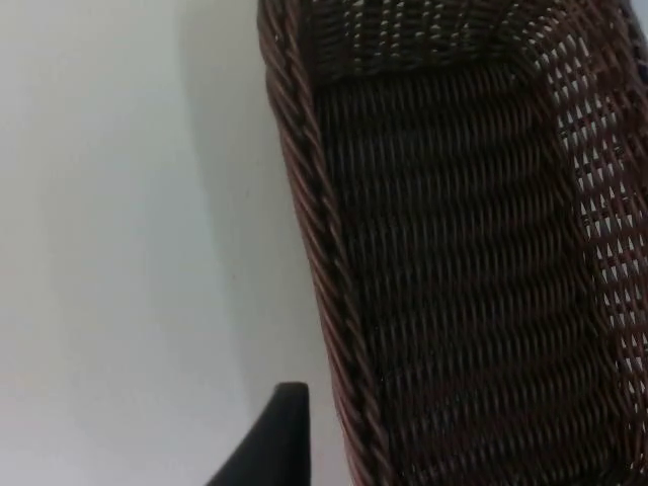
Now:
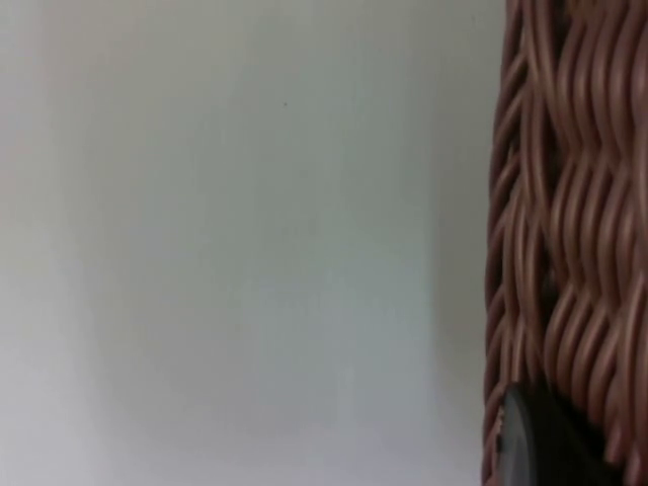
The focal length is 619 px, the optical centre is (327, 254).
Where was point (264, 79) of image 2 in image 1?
[211, 253]
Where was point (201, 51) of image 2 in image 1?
[158, 241]
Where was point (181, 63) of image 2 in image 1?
[143, 253]
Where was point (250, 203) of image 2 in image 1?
[211, 353]
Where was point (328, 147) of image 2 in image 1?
[272, 297]
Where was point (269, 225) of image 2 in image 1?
[230, 370]
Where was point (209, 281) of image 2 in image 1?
[182, 427]
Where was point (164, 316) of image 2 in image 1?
[147, 463]
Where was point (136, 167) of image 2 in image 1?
[113, 340]
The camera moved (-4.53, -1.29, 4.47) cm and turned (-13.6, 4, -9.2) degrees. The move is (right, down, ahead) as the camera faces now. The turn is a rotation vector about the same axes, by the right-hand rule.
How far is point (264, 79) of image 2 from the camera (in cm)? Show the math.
Match in image 1: (211, 253)
Lens distortion: small
Corrected for the turn = (211, 253) rotated by (13.6, -4, 9.2) degrees = (175, 79)
Shift in x = 175 − 264 = -89 px
Pixels from centre = 175 − 327 = -152 px
Depth = (focal length × move right − pixels from centre × move ahead) / shift = (619 × (-4.53) − (-152) × 4.47) / (-89) = (-2804.07 − (-679.44)) / (-89) = -2124.63 / (-89) = 23.9 cm
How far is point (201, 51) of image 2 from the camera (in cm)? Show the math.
Match in image 1: (158, 241)
Lens distortion: small
Corrected for the turn = (158, 241) rotated by (13.6, -4, 9.2) degrees = (120, 56)
Shift in x = 120 − 201 = -81 px
Pixels from centre = 120 − 327 = -207 px
Depth = (focal length × move right − pixels from centre × move ahead) / shift = (619 × (-4.53) − (-207) × 4.47) / (-81) = (-2804.07 − (-925.29)) / (-81) = -1878.78 / (-81) = 23.2 cm
